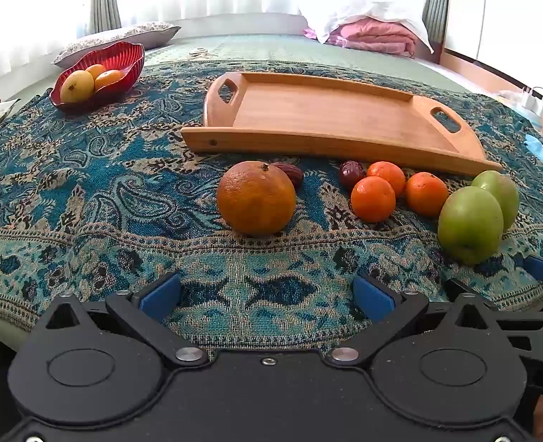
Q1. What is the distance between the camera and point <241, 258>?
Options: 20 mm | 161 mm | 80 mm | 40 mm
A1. 161 mm

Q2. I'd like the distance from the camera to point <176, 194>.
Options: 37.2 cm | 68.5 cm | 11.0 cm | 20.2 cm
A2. 20.2 cm

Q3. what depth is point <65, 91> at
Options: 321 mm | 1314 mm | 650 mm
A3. 321 mm

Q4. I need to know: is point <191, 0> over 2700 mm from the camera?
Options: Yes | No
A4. No

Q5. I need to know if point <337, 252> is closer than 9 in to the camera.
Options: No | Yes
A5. Yes

